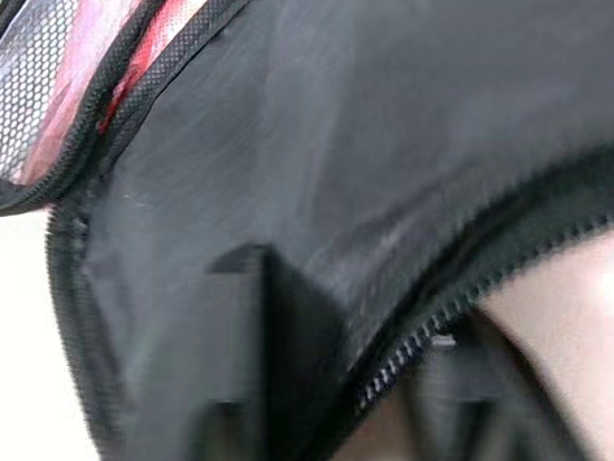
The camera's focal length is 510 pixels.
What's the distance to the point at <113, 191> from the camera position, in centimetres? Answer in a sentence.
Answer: Relative to the camera, the point at <113, 191> sits at a depth of 12.5 cm.
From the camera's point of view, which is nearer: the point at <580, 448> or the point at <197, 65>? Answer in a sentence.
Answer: From the camera's viewpoint, the closer of the point at <580, 448> and the point at <197, 65> is the point at <580, 448>.
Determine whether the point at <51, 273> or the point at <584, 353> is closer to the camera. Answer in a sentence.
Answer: Of the point at <51, 273> and the point at <584, 353>, the one in front from the camera's view is the point at <584, 353>.
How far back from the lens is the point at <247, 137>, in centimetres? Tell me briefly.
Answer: The scene depth at the point at <247, 137> is 11.5 cm.
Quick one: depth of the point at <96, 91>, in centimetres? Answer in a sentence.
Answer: The z-distance from the camera to the point at <96, 91> is 13.6 cm.
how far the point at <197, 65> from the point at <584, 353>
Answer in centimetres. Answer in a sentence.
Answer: The vector from the point at <197, 65> to the point at <584, 353> has a length of 10.6 cm.
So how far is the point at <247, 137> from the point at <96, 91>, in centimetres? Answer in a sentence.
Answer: distance from the point at <247, 137> to the point at <96, 91> is roughly 5.2 cm
